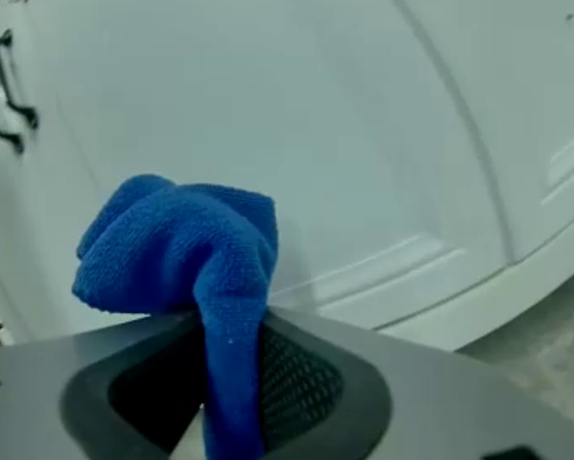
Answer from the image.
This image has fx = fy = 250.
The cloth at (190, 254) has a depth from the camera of 8.6 centimeters.
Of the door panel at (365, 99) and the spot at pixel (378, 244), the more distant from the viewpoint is the spot at pixel (378, 244).
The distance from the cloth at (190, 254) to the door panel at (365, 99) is 12.2 centimeters.
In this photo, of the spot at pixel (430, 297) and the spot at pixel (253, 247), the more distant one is the spot at pixel (430, 297).
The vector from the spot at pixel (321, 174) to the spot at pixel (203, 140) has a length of 7.5 centimeters.
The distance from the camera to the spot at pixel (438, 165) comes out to 13.9 centimeters.
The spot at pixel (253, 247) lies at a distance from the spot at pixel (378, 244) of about 9.2 centimeters.
